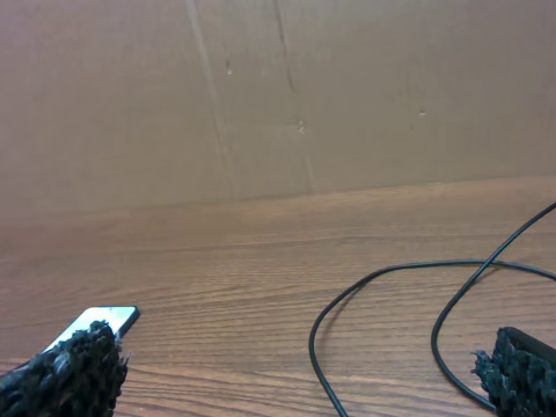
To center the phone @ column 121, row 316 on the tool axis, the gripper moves 21.6 cm to the left and 21.6 cm down.
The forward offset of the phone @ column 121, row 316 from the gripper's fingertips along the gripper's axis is 25.8 cm.
